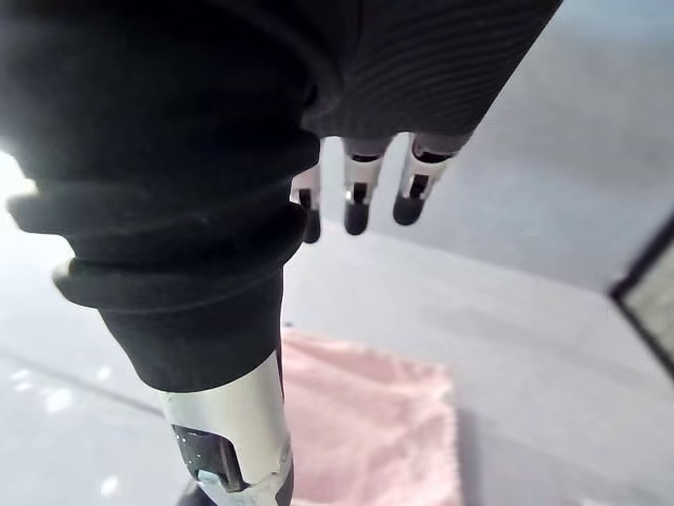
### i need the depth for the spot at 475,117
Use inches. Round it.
3 inches

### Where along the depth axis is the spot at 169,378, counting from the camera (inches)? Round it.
3 inches

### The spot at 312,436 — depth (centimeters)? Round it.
50 centimeters

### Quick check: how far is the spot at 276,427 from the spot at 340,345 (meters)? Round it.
0.56 meters

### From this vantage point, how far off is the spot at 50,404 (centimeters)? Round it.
54 centimeters

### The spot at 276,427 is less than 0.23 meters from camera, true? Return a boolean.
True

